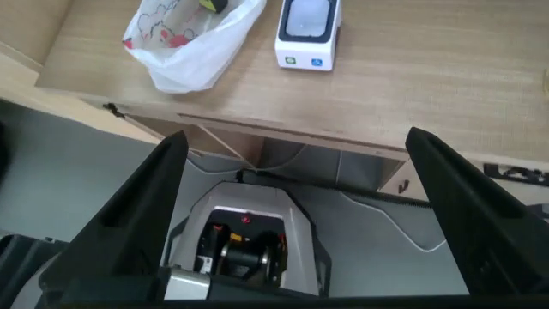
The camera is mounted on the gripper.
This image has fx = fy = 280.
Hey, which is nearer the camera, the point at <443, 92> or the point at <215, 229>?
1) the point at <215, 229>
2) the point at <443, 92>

2) the point at <443, 92>

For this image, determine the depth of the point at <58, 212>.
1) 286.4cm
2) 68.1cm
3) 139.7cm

3) 139.7cm

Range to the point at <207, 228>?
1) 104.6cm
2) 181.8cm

1) 104.6cm

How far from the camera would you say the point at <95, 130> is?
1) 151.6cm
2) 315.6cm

1) 151.6cm

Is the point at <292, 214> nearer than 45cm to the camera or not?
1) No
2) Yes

1) No

